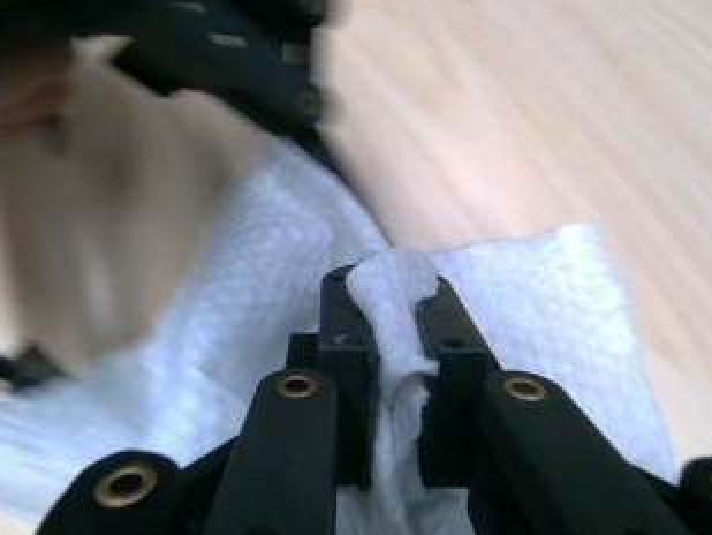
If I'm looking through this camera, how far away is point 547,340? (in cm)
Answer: ~12.1 cm.
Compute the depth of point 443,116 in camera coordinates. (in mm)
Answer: ~180 mm.
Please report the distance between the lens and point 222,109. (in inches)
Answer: ~6.8 in.
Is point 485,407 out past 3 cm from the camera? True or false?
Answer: True.
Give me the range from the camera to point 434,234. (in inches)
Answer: ~6.2 in.
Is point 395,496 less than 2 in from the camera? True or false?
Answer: False.
